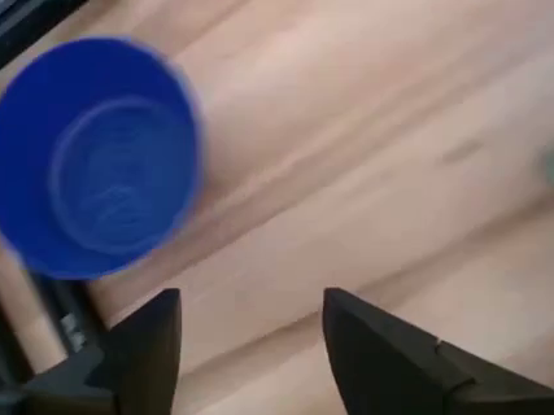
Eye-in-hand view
Input: so is the dark blue mini bowl at x=87, y=154 left of the tool tip or what
True or false?
Output: true
Input: Ignoring left-right and up-down, how far ahead of the fingers along the gripper's pointing direction is the dark blue mini bowl at x=87, y=154? Answer in mm.
Output: 150
